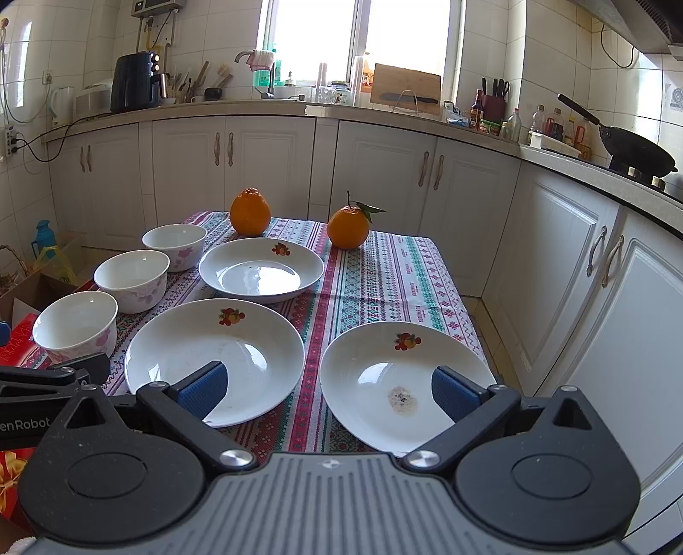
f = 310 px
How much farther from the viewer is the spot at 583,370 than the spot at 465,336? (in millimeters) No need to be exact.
223 mm
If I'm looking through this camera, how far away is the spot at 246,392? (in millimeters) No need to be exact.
292 mm
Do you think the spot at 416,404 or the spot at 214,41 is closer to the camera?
the spot at 416,404
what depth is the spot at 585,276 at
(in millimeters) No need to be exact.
659 mm
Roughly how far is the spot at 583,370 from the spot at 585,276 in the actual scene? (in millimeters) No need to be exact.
255 mm
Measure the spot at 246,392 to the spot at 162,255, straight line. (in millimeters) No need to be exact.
241 mm
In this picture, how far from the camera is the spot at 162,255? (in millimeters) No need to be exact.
402 mm
